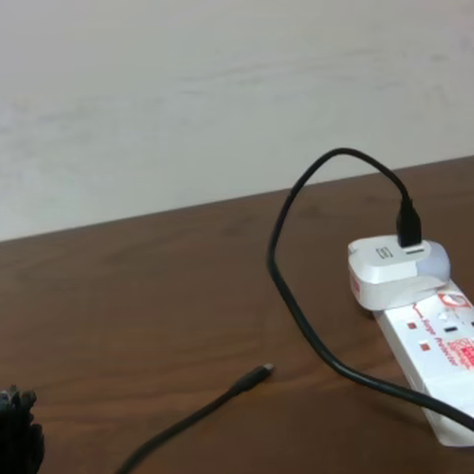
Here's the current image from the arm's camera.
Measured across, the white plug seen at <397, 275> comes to 7 centimetres.
